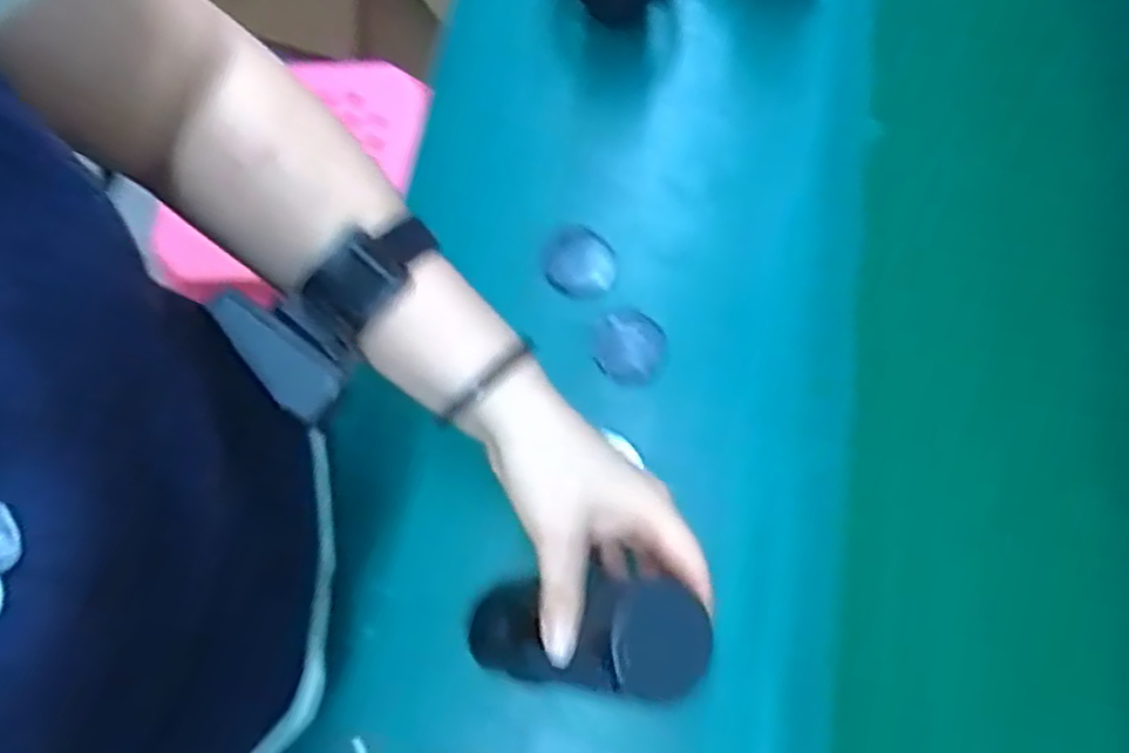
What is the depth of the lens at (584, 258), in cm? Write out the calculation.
Edge pixels: (578, 225), (578, 300)
Real size ≈ 5.5 cm
Apparent size = 300 - 225 = 75 px
Focal length ≈ 790 px
Distance = focal length × real size / apparent size = 790 × 5.5 / 75 = 57.9 cm
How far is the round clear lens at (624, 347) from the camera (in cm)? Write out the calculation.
Edge pixels: (629, 308), (629, 386)
Real size ≈ 5.5 cm
Apparent size = 386 - 308 = 78 px
Distance = focal length × real size / apparent size = 790 × 5.5 / 78 = 55.7 cm
